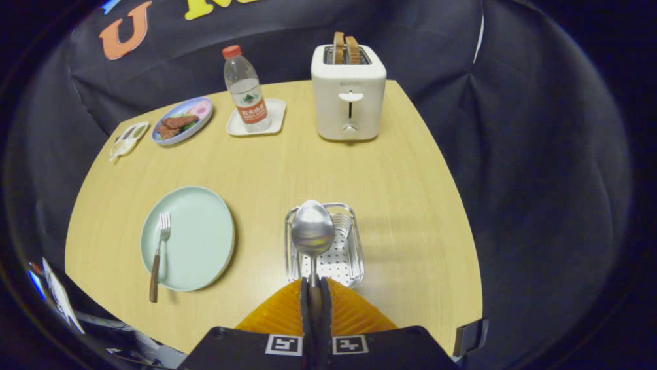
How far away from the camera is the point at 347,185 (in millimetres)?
354

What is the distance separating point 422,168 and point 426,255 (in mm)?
186

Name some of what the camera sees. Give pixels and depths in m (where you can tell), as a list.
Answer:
- water bottle [245, 88]
- fork [159, 254]: 0.250 m
- table [416, 209]: 0.323 m
- pale green plate [201, 239]: 0.287 m
- wire cutlery holder [354, 262]
- white toaster [348, 95]: 0.290 m

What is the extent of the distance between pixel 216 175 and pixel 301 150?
0.177 metres

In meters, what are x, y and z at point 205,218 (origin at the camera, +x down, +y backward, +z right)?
(0.065, -0.310, -0.208)

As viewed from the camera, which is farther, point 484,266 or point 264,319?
point 484,266

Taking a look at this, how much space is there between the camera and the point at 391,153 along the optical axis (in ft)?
1.290

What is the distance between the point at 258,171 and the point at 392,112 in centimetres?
34.4

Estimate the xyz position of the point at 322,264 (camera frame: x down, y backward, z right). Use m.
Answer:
(0.123, -0.268, -0.007)

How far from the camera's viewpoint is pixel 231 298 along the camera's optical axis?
23.6 cm

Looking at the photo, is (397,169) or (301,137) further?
(301,137)

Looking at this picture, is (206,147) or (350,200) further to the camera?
(206,147)

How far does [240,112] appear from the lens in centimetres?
37.2

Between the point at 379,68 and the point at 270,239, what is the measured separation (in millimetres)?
348

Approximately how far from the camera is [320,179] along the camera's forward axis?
0.361 metres

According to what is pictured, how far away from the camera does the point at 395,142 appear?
1.345ft

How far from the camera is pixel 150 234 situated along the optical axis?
0.896 feet

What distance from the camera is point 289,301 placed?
0.101m
